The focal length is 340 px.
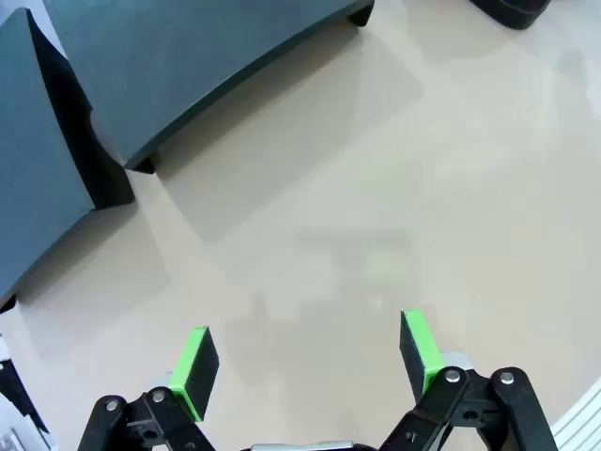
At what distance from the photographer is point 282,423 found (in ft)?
0.786

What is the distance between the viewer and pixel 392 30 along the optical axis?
0.838ft

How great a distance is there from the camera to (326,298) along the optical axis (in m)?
0.244

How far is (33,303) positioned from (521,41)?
0.568m

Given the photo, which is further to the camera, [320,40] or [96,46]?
[320,40]

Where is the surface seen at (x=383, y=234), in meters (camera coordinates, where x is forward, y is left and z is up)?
(0.242, -0.060, -0.003)

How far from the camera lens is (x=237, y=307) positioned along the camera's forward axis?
0.254m

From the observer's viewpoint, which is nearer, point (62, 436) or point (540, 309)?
point (540, 309)

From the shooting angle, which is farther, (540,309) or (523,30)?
(523,30)

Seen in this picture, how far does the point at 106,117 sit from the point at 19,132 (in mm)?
96

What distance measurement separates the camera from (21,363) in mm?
289

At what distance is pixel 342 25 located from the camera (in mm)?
262

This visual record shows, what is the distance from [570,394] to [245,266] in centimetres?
30.1

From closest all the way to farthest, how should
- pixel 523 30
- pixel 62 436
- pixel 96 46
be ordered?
1. pixel 96 46
2. pixel 523 30
3. pixel 62 436

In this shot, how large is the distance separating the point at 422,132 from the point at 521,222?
0.105 m

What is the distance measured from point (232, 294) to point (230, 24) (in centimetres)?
19.7

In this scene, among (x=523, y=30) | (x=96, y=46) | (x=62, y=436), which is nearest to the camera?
(x=96, y=46)

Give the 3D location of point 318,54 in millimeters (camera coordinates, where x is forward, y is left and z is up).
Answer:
(263, -15, 150)

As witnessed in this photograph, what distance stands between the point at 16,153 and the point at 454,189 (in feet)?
1.168

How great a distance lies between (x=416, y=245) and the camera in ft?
0.779

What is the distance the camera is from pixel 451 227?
0.234 meters

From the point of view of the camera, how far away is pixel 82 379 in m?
0.272

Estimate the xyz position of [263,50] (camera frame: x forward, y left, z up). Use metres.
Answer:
(0.201, 0.025, 0.118)
